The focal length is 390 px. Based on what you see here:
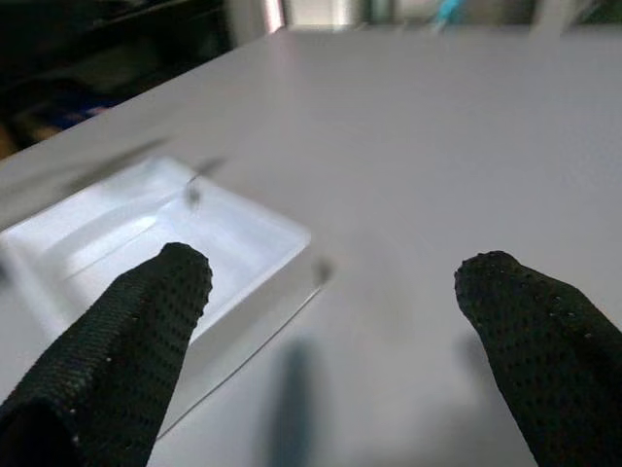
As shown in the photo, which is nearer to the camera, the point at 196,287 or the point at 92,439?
the point at 92,439

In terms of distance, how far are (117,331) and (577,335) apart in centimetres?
7.5

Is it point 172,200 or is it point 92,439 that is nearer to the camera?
point 92,439

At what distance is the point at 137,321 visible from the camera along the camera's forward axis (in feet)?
0.221

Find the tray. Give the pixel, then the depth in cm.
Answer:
[147,234], 24.8 cm

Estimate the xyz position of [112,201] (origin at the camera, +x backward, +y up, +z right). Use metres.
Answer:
(-0.254, 0.018, -0.124)

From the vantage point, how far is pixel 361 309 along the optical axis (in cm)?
18.3

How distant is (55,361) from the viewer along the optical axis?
59 millimetres

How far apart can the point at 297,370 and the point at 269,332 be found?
2.2 centimetres

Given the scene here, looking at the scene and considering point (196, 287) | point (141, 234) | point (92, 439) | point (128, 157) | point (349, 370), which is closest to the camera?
point (92, 439)

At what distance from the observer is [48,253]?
234 millimetres

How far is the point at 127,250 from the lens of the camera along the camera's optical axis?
242mm

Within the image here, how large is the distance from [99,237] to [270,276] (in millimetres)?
134

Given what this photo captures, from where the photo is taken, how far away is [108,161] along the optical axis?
14.09 inches

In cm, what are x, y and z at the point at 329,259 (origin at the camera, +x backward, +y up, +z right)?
(-20.9, -1.5, 1.2)

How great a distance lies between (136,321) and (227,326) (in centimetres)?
10.0

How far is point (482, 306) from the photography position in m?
0.093

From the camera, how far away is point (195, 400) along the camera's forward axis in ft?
0.528
